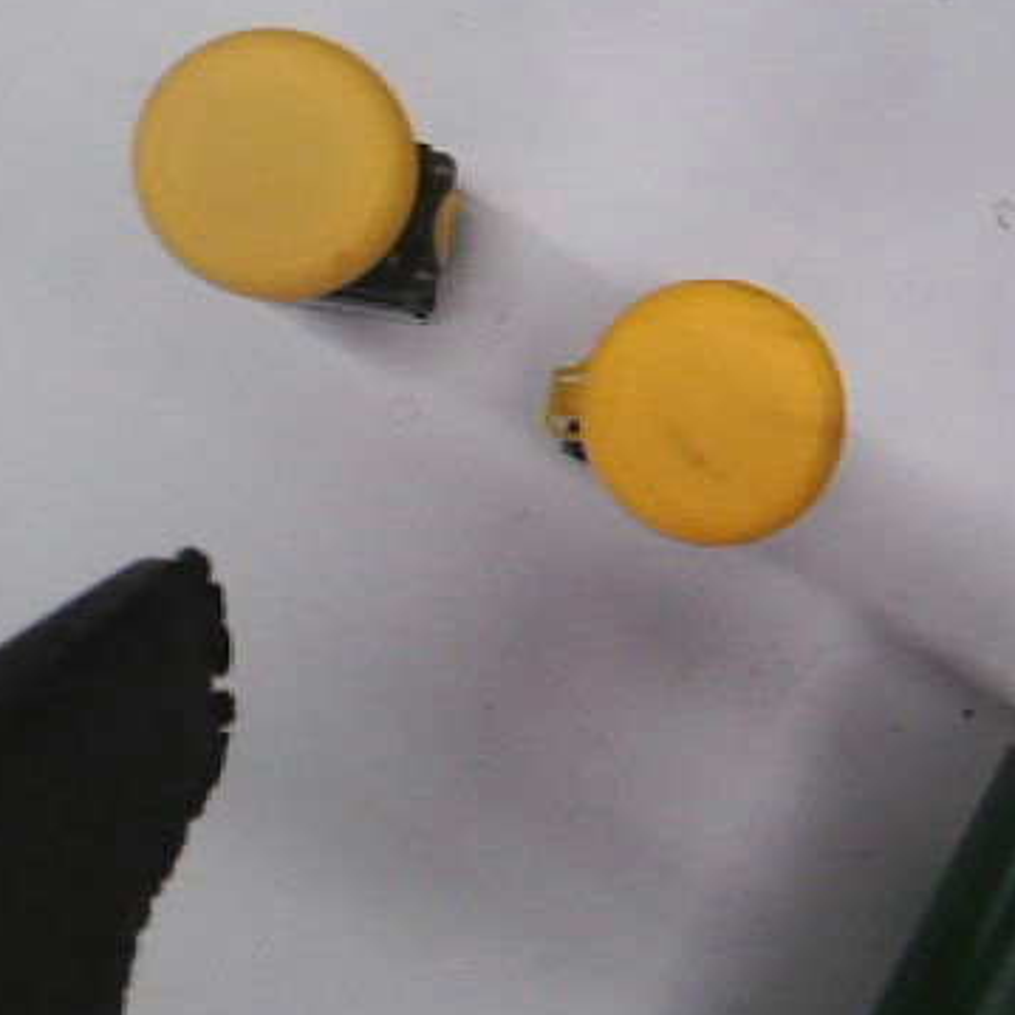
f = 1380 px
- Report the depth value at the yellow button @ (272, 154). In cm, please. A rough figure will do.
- Close to 19 centimetres.
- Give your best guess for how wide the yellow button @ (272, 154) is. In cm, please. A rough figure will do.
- Maybe 4 centimetres.
